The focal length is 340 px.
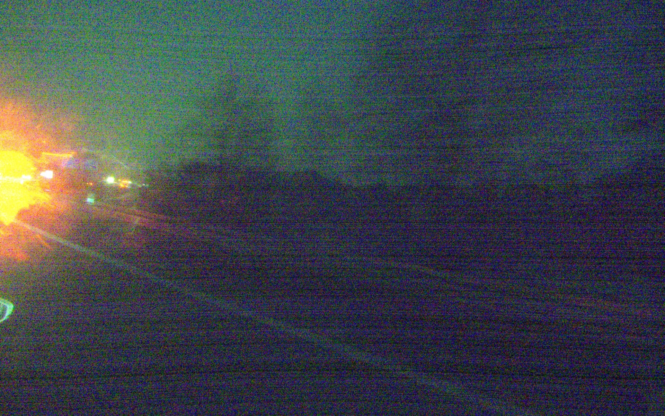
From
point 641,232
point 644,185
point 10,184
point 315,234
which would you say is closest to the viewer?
point 644,185

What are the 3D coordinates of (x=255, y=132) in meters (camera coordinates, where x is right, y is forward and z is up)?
(-3.81, 16.50, 3.93)

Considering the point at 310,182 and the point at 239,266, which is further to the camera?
the point at 310,182

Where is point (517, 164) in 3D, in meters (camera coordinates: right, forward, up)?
(6.70, 12.48, 1.85)

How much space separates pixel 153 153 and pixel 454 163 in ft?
67.2

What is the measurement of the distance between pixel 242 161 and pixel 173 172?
385 inches

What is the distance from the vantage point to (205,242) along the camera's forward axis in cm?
1072

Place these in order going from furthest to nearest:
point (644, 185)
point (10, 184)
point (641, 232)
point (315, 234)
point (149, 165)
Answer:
point (10, 184)
point (149, 165)
point (315, 234)
point (641, 232)
point (644, 185)

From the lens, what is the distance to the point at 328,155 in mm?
16186

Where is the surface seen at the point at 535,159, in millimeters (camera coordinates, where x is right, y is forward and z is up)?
(5857, 9917, 1602)

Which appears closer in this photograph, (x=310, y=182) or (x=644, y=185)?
(x=644, y=185)

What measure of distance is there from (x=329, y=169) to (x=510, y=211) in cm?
826

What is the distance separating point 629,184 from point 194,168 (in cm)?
1695

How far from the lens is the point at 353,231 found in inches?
494

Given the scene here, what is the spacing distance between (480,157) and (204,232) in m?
9.58

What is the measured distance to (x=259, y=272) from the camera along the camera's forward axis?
8.94 metres

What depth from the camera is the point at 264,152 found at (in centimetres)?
1578

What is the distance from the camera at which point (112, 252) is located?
30.1 ft

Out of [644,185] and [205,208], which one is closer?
[644,185]

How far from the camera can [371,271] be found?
7496mm

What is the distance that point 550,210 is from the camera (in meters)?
11.3

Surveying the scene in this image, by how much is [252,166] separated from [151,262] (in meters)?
9.48

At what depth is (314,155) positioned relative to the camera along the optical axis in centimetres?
1514
